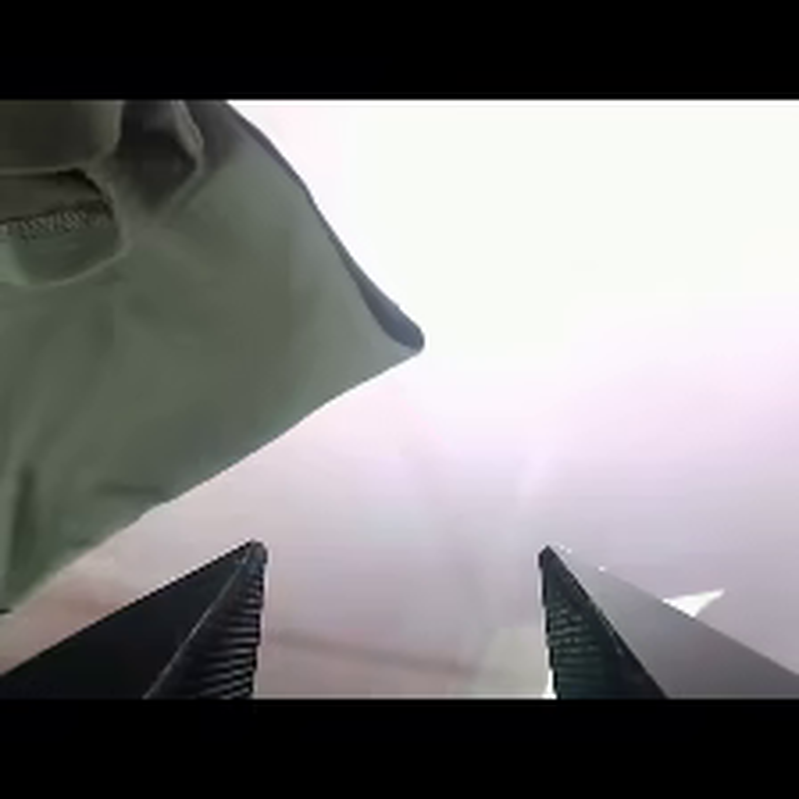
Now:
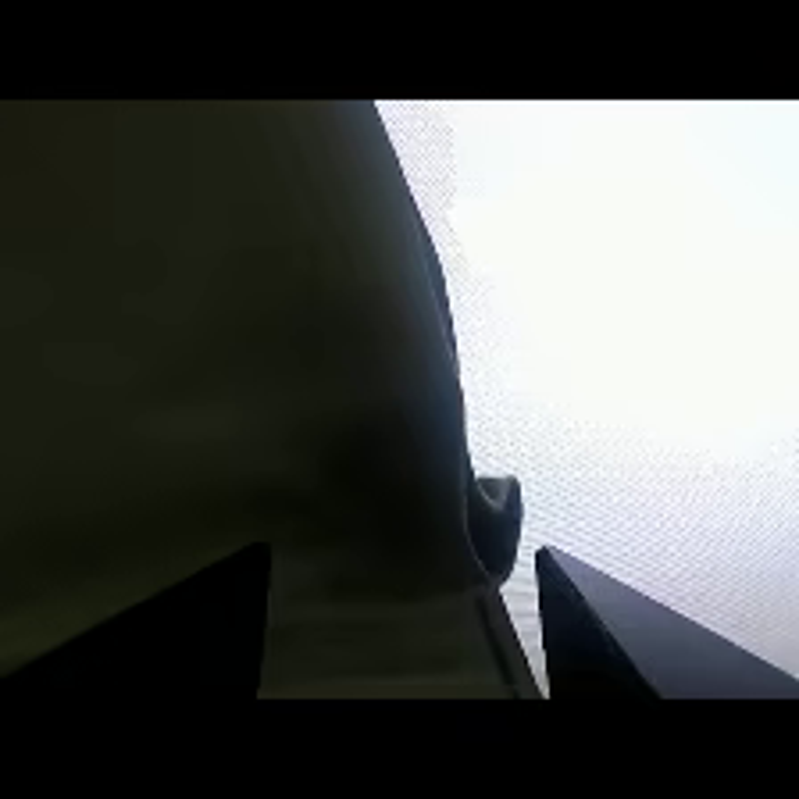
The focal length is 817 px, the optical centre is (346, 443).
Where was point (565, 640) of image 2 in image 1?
on the gripper
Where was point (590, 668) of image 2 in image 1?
on the gripper
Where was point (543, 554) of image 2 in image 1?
on the gripper
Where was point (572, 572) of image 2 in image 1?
on the gripper
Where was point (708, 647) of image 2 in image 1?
on the gripper
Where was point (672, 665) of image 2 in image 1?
on the gripper
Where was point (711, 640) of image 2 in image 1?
on the gripper
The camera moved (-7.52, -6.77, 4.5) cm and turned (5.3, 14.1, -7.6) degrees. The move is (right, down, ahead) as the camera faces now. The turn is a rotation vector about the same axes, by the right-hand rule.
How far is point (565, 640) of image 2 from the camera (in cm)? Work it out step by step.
Match in image 1: it moves with the camera, so can't triangulate
Depth by eye ≈ 14.4 cm
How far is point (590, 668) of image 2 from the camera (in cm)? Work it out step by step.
Match in image 1: it moves with the camera, so can't triangulate
Depth by eye ≈ 13.3 cm
